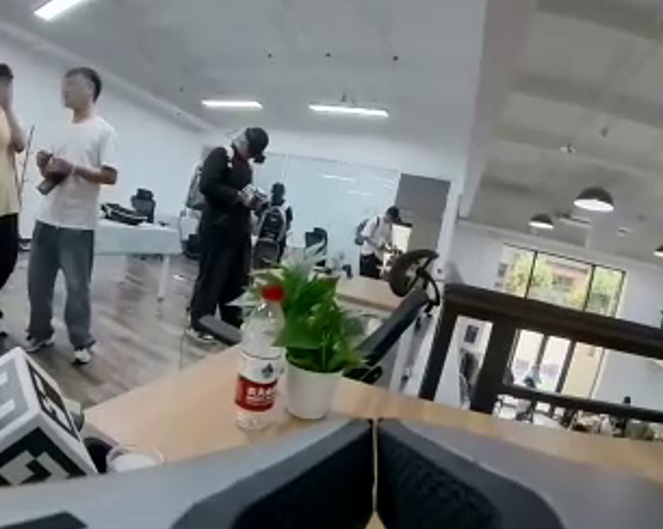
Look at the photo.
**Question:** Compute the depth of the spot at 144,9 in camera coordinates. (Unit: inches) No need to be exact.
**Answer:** About 148 in

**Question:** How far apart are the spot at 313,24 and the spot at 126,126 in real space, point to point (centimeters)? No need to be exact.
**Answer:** About 397 cm

